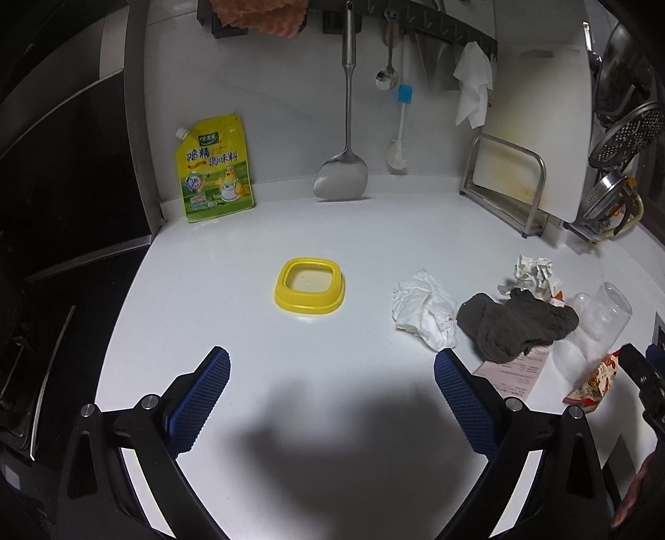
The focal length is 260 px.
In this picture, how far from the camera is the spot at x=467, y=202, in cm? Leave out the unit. 52.0
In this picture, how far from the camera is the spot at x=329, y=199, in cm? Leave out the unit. 45.8
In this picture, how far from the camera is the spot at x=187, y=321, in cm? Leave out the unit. 22.5
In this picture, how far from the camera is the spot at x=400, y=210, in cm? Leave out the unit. 44.7
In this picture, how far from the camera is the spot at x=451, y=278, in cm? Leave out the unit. 29.1
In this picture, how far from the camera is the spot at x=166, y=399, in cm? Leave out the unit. 6.6
